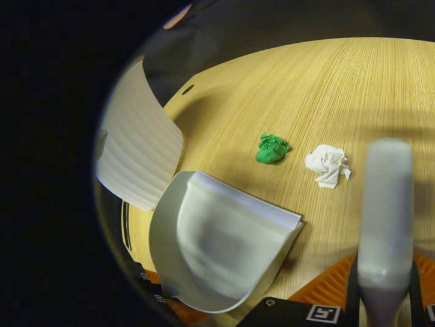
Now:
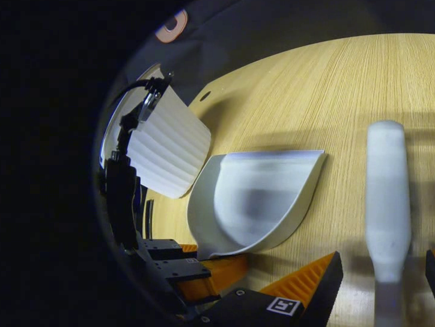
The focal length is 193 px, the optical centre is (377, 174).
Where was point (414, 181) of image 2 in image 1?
hidden
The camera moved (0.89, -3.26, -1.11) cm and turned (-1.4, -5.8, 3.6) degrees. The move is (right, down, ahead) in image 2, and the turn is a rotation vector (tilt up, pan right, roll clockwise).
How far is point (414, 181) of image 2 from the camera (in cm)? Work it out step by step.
Same point in image 1: hidden, so can't triangulate
Estimated depth ≈ 19.2 cm
